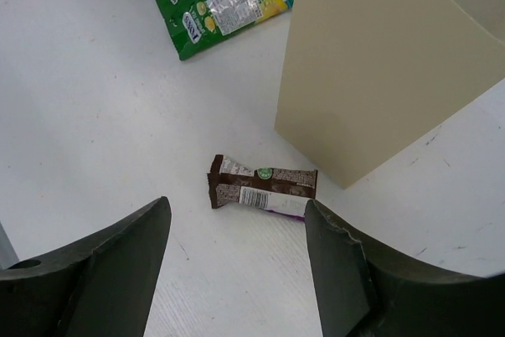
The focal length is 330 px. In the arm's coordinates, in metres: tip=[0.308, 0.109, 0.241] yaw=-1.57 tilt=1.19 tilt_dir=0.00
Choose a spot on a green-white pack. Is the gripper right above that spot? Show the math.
Green-white pack: pixel (208, 2)
Spot straight below the gripper: (242, 247)
Gap right in the image ≈ -0.048 m
Gap up in the image ≈ 0.300 m
Image right, in the arm's axes = (cos(yaw), sin(yaw)) = (cos(-1.57), sin(-1.57)) = (0.001, -1.000)
Image up, in the arm's axes = (-sin(yaw), cos(yaw)) = (1.000, 0.001)
Move = gap right × image right + gap up × image up = -0.048 × (0.001, -1.000) + 0.300 × (1.000, 0.001) = (0.300, 0.048) m
Goal = tip + move = (0.308, 0.109) + (0.300, 0.048) = (0.608, 0.157) m
Distance to move = √(0.300² + 0.048²) = 0.304 m
Lined up (within 0.02 m)? 0.304 ≥ 0.02, so no
